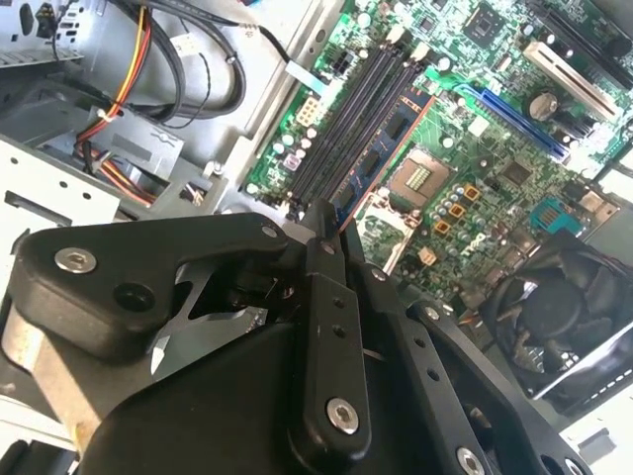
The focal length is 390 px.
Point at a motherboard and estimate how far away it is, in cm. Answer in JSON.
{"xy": [467, 128], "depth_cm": 30.4}
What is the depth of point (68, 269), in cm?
6.7
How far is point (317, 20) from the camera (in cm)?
27.9
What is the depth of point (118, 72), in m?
0.290
